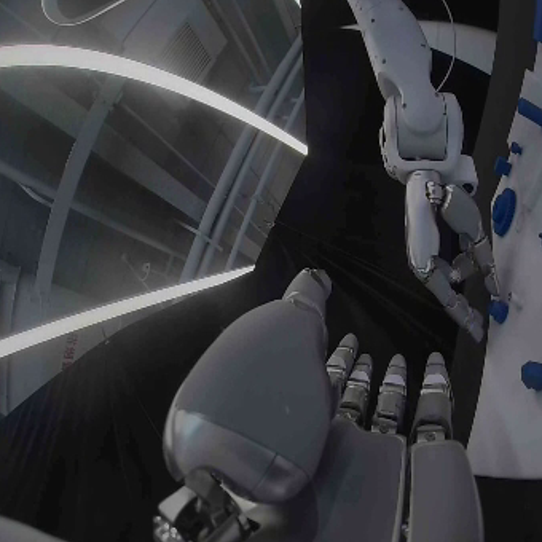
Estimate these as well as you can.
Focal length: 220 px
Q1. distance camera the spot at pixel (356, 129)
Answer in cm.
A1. About 128.2 cm from the camera.

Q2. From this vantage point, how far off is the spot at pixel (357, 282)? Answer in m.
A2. Roughly 1.085 m.

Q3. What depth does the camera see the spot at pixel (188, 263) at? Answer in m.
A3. Roughly 2.250 m.

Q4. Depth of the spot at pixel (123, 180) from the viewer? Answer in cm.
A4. I'd estimate 180.9 cm.

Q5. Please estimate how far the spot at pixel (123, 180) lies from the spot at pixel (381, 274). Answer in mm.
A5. Best guess: 2314 mm.

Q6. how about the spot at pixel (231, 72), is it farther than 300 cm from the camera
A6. nope

